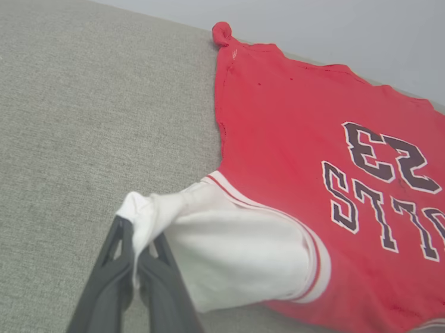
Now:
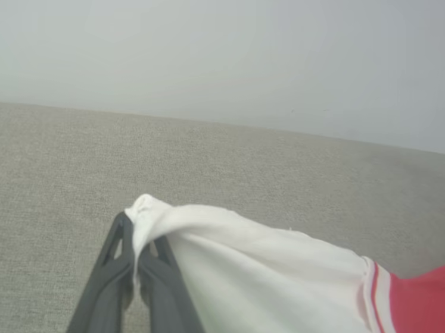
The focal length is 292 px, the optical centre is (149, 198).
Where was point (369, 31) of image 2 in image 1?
out of view
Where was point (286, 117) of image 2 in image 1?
[325, 58]
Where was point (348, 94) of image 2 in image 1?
[391, 43]
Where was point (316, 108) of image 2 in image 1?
[356, 53]
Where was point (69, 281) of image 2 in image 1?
[120, 109]
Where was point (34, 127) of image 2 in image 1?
[92, 12]
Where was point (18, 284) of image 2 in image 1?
[82, 103]
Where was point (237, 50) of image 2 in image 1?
out of view
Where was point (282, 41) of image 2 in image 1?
out of view
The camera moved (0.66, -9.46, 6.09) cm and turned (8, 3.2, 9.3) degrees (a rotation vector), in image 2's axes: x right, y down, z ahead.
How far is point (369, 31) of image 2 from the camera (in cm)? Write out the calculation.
Match in image 1: out of view, so can't triangulate
Depth by eye ≈ 50.9 cm
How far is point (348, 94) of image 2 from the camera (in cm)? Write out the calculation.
Match in image 1: (391, 43)
Lens distortion: too large to triangulate
Depth by eye ≈ 58.4 cm
